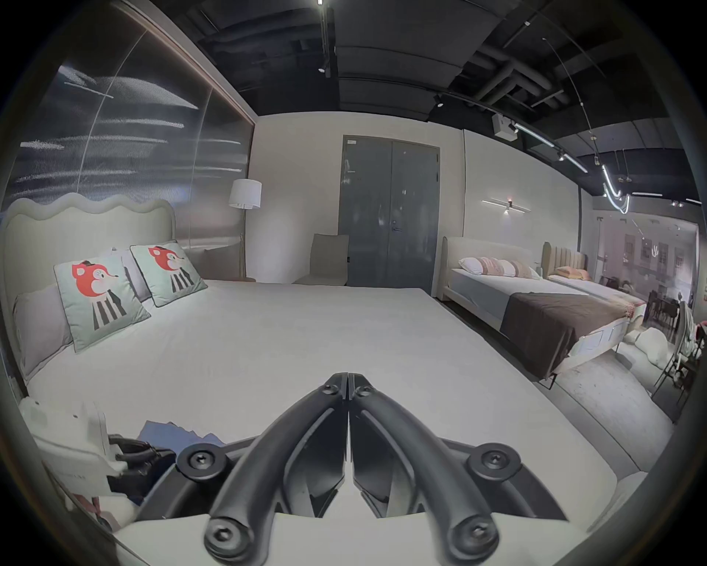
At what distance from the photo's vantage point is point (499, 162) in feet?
8.516

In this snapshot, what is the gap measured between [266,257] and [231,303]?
79.76 inches

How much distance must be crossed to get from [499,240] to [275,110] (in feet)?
13.552

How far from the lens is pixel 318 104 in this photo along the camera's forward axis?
2350 mm

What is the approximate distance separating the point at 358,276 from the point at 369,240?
53.3 centimetres

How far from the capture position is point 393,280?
3018 millimetres

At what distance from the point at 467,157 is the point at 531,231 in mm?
1830

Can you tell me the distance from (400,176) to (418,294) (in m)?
2.132

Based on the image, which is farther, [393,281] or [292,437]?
[393,281]

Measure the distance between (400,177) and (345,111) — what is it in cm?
132.2

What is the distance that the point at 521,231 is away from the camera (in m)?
2.857

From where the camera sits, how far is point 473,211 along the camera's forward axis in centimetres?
278.0

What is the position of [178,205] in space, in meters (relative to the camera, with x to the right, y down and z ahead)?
(-1.549, -0.699, 1.333)

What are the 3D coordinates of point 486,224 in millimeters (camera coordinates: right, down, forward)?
(2121, -951, 2823)

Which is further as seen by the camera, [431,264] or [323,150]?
[431,264]

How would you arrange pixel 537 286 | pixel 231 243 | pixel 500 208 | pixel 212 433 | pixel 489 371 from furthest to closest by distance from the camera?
pixel 500 208
pixel 231 243
pixel 537 286
pixel 489 371
pixel 212 433

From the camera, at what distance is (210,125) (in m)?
1.456

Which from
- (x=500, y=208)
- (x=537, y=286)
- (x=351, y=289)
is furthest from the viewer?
(x=500, y=208)

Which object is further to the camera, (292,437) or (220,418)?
(220,418)

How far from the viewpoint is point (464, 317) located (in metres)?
2.243

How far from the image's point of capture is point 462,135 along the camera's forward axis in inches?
99.40

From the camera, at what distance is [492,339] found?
1.595 metres

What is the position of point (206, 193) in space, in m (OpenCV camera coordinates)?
(-1.572, -0.969, 1.736)
